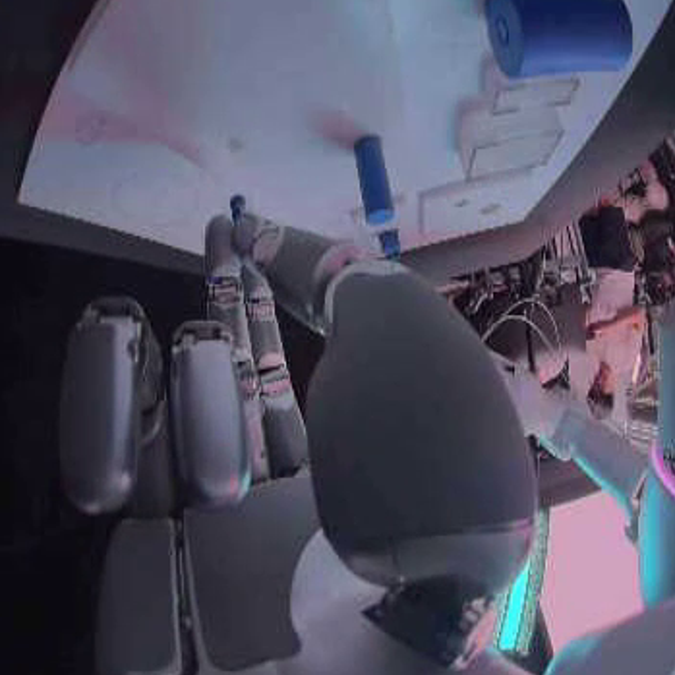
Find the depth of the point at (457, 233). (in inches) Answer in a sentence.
The point at (457, 233) is at a depth of 12.7 in.
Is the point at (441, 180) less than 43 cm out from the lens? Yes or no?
yes
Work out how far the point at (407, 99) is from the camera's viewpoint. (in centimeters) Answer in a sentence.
Along the camera's viewing axis, the point at (407, 99) is 11.2 cm out.
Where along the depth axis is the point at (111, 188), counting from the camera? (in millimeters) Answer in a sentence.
From the viewpoint of this photo, the point at (111, 188) is 116 mm away.
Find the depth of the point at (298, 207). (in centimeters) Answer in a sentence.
Measured from the camera, the point at (298, 207) is 19.8 cm away.
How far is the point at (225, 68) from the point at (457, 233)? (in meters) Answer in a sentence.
A string stretched from the point at (225, 68) to the point at (457, 233) would measure 0.324 m.
